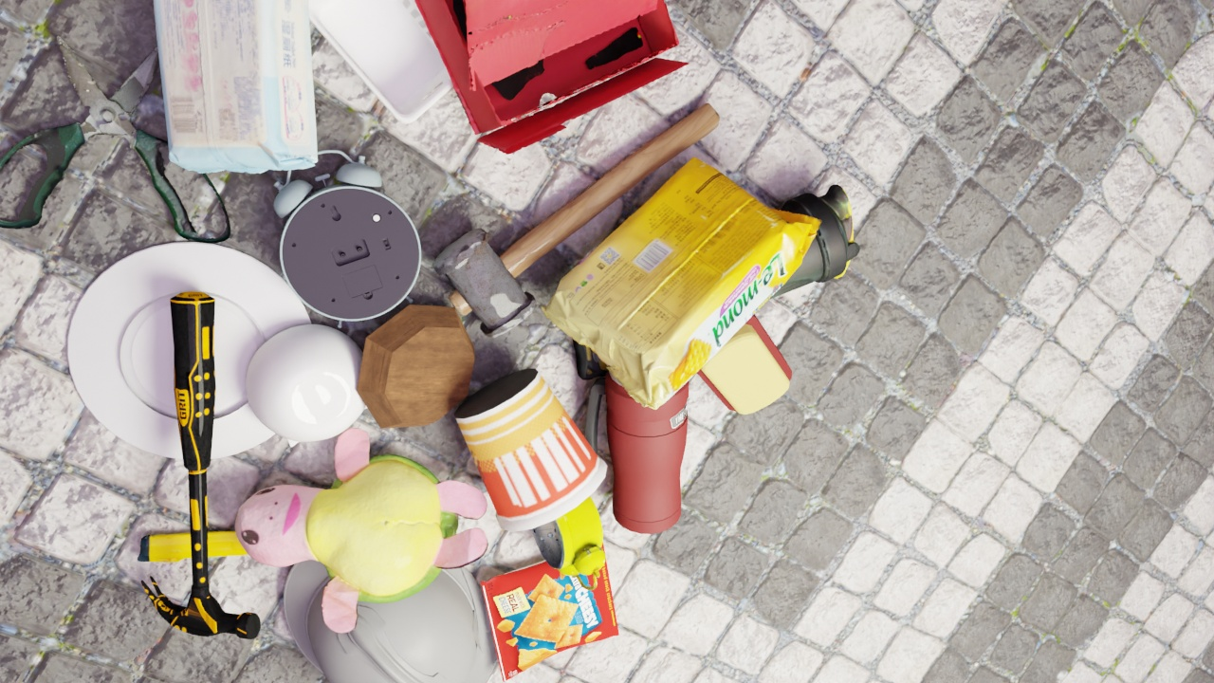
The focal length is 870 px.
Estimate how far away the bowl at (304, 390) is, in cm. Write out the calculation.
Opposite edges: (244, 383), (357, 383)
True span parallel to the image plane ~ 10.5 cm
Span in the image = 357 - 244 = 113 px
Depth = focal length * true span / span in the image = 870 * 10.5 / 113 = 80.8 cm
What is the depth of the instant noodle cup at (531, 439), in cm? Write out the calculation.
Opposite edges: (496, 380), (564, 515)
True span parallel to the image plane ~ 15.2 cm
Span in the image = sqrt((564 - 496)**2 + (515 - 380)**2) = 151 px
Depth = focal length * true span / span in the image = 870 * 15.2 / 151 = 87.6 cm
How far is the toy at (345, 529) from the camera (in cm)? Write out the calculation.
Opposite edges: (322, 617), (487, 502)
True span parallel to the image plane ~ 19.3 cm
Span in the image = sqrt((487 - 322)**2 + (617 - 502)**2) = 201 px
Depth = focal length * true span / span in the image = 870 * 19.3 / 201 = 83.5 cm
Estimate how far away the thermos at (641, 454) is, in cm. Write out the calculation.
Opposite edges: (625, 390), (622, 526)
True span parallel to the image plane ~ 14.3 cm
Span in the image = sqrt((625 - 622)**2 + (526 - 390)**2) = 136 px
Depth = focal length * true span / span in the image = 870 * 14.3 / 136 = 91.5 cm
